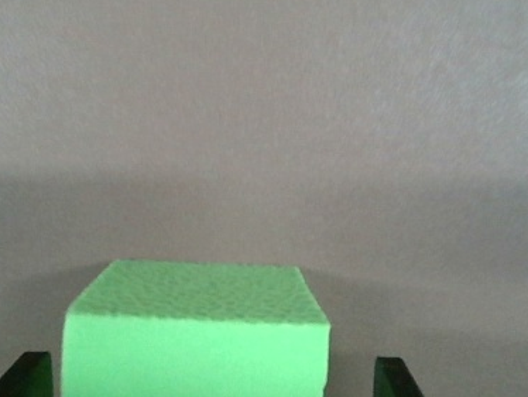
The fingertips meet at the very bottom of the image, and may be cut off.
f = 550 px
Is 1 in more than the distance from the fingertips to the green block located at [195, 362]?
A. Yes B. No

B

